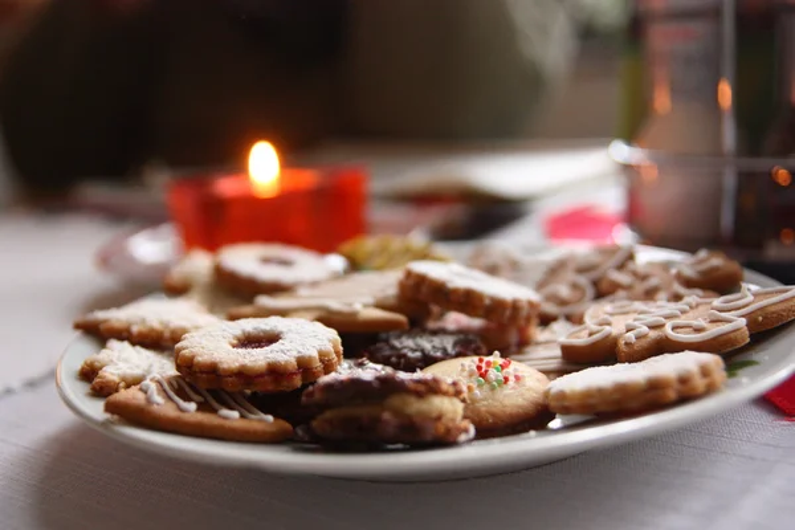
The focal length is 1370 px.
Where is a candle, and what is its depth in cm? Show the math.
Pixel: (269, 206)
Endpoints: (168, 206), (365, 200)
Size in pixels = √((365 − 168)² + (206 − 200)²) = 197 px
True size ≈ 7.6 cm
Distance from the camera = focal length × true size / size in pixels = 1370 × 7.6 / 197 = 52.9 cm
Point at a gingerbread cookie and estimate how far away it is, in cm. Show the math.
Pixel: (342, 305)
Endpoints: (231, 310), (424, 305)
Size in pixels = √((424 − 231)² + (310 − 305)²) = 193 px
True size ≈ 5.6 cm
Distance from the camera = focal length × true size / size in pixels = 1370 × 5.6 / 193 = 39.8 cm
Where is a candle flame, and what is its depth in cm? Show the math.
Pixel: (264, 170)
Endpoints: (261, 142), (265, 196)
Size in pixels = √((265 − 261)² + (196 − 142)²) = 54 px
True size ≈ 2.1 cm
Distance from the camera = focal length × true size / size in pixels = 1370 × 2.1 / 54 = 53.3 cm
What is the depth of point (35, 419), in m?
0.38
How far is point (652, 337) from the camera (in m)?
0.34
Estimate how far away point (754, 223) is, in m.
0.46
